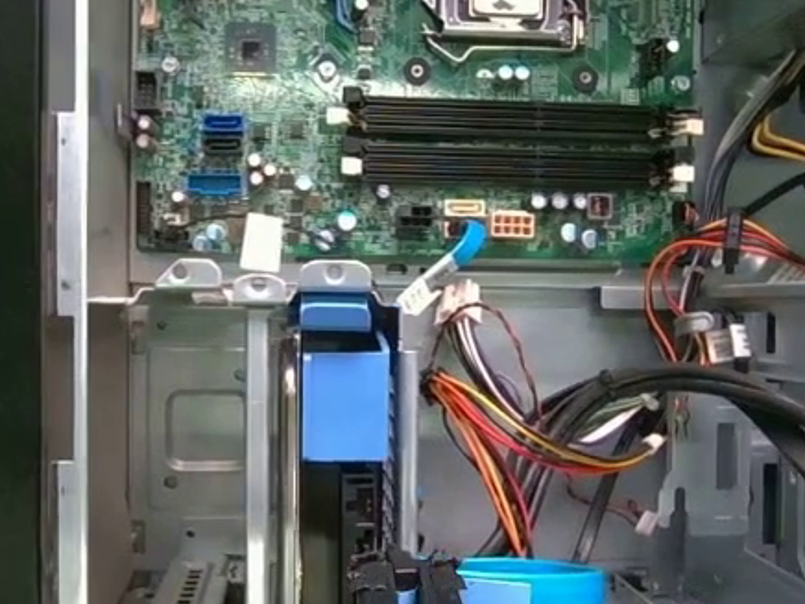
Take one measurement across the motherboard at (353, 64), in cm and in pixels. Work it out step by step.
Actual size ≈ 24.4 cm
Edges: (137, 64), (693, 64)
Apparent size = 693 - 137 = 556 px
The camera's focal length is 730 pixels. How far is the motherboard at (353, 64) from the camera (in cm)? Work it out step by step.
Distance from the camera = focal length · actual size / apparent size = 730 · 24.4 / 556 = 32.0 cm
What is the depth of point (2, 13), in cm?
15.3
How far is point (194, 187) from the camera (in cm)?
30.7
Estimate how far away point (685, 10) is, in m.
0.324
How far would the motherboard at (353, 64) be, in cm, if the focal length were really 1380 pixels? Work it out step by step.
Distance from the camera = focal length · actual size / apparent size = 1380 · 24.4 / 556 = 60.6 cm
